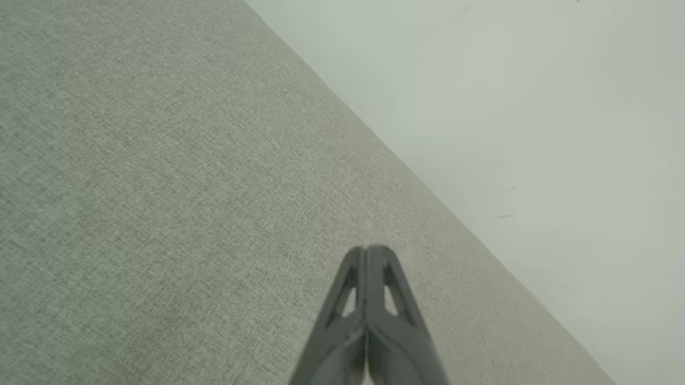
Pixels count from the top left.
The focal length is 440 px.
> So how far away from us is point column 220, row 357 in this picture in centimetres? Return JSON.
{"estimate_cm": 19.8}
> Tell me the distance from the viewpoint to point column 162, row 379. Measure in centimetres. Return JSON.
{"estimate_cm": 17.7}
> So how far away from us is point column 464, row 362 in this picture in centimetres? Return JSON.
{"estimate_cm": 33.2}
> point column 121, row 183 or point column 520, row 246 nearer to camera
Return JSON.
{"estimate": "point column 121, row 183"}
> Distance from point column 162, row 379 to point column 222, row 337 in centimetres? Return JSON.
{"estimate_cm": 3.5}
